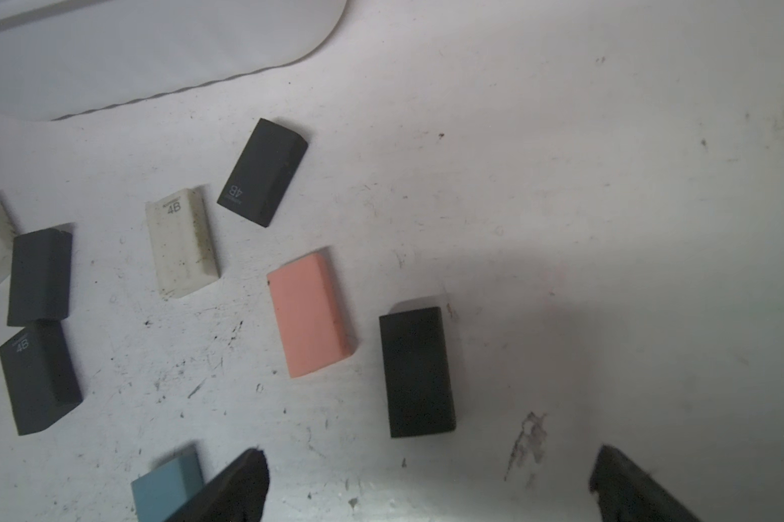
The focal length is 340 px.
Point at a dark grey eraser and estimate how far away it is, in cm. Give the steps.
Location: (42, 247)
Endpoints: (37, 319), (42, 229)
Apparent size = √((42 − 37)² + (319 − 229)²) = 90 px
Physical size ≈ 4.4 cm
Depth = focal length × physical size / apparent size = 340 × 4.4 / 90 = 16.6 cm
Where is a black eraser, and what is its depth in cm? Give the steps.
Location: (412, 331)
Endpoints: (385, 376), (448, 368)
Apparent size = √((448 − 385)² + (376 − 368)²) = 64 px
Physical size ≈ 2.5 cm
Depth = focal length × physical size / apparent size = 340 × 2.5 / 64 = 13.3 cm
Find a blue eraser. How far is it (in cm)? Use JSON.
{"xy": [167, 486], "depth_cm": 14.1}
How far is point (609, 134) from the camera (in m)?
0.14
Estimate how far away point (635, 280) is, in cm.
13.3
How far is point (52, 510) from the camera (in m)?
0.16
